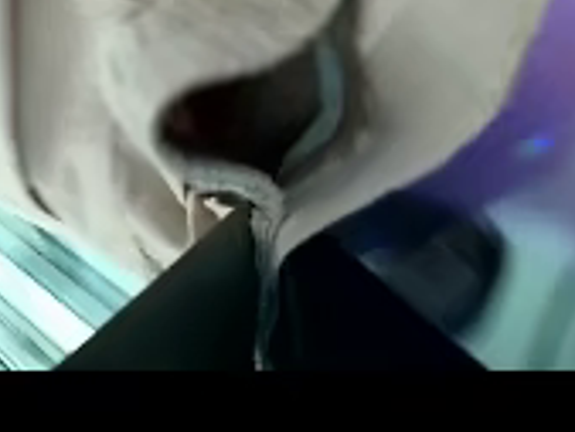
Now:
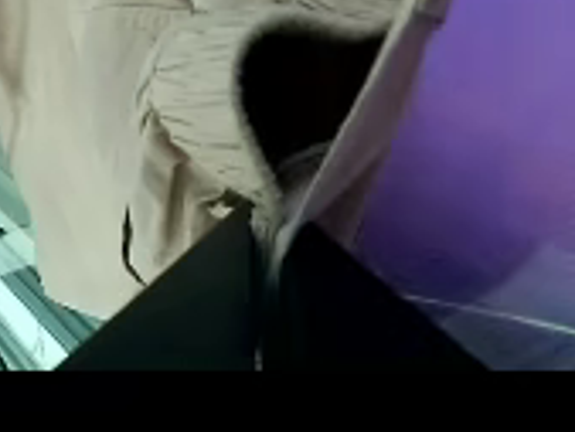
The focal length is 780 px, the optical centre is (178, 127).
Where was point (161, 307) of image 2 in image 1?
on the gripper
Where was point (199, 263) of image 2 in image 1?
on the gripper
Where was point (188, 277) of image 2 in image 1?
on the gripper
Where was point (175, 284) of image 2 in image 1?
on the gripper
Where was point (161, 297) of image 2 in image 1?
on the gripper
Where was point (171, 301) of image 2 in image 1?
on the gripper
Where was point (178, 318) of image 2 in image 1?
on the gripper
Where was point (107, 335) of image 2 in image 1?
on the gripper
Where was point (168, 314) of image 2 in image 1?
on the gripper
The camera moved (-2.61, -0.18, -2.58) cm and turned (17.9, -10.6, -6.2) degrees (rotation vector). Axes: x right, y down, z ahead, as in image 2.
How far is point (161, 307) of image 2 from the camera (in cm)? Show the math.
Same point in image 1: it moves with the camera, so can't triangulate
Depth: about 11.4 cm
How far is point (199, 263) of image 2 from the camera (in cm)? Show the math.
Same point in image 1: it moves with the camera, so can't triangulate
Depth: about 13.1 cm
